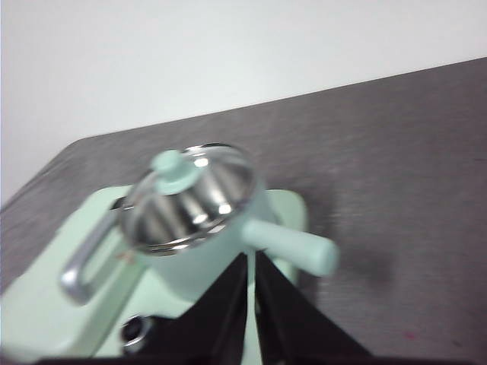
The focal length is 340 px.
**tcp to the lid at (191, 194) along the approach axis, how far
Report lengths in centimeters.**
20.5 centimeters

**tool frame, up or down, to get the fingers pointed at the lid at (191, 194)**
down

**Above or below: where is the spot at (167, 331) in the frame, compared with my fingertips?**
below

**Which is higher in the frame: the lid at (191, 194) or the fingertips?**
the lid at (191, 194)

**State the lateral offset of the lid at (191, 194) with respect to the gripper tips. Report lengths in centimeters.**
left 5.8 centimeters

